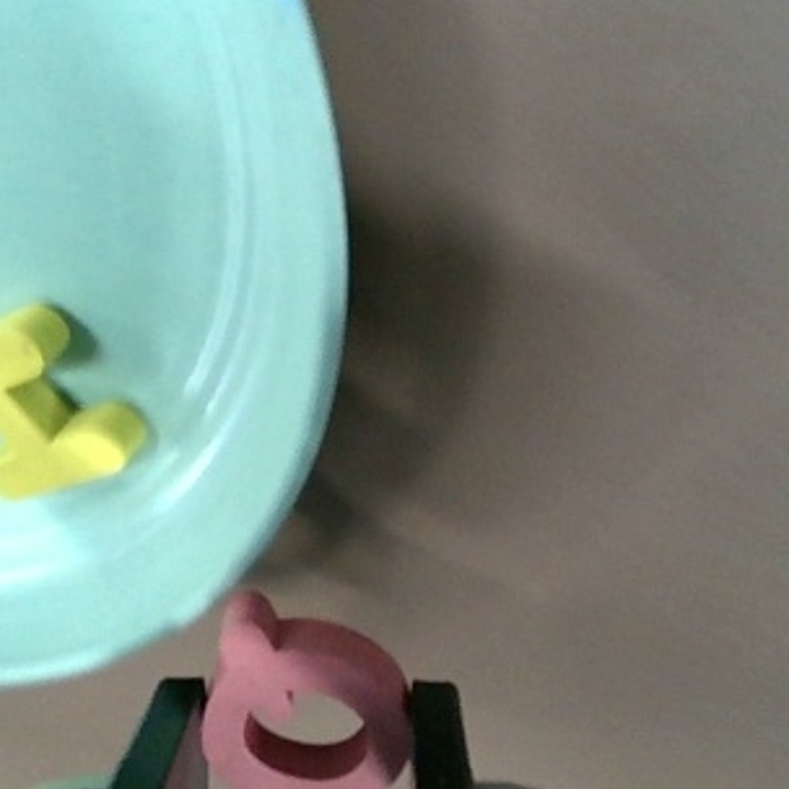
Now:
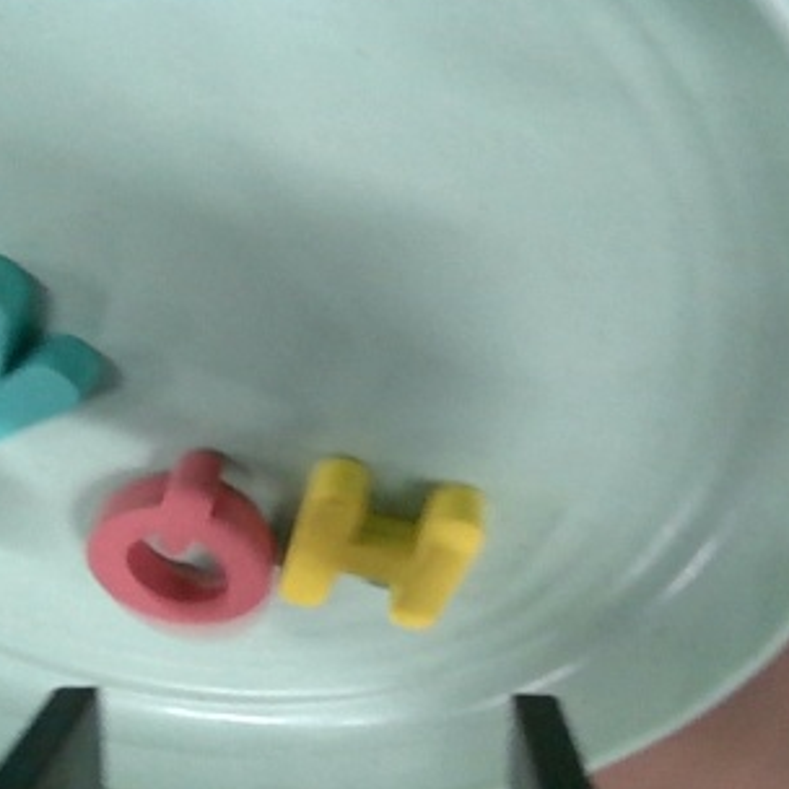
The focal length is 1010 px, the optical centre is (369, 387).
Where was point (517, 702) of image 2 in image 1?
on the gripper
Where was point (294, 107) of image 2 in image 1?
out of view
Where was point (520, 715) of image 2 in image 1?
on the gripper
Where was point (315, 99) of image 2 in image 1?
out of view
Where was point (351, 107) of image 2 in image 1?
out of view
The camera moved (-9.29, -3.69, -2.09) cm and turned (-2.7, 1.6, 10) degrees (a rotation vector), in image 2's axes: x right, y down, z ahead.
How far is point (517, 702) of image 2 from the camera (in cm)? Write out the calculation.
Same point in image 1: it moves with the camera, so can't triangulate
Estimated depth ≈ 15.2 cm
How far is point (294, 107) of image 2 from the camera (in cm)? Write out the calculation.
Same point in image 1: out of view, so can't triangulate
Estimated depth ≈ 12.7 cm
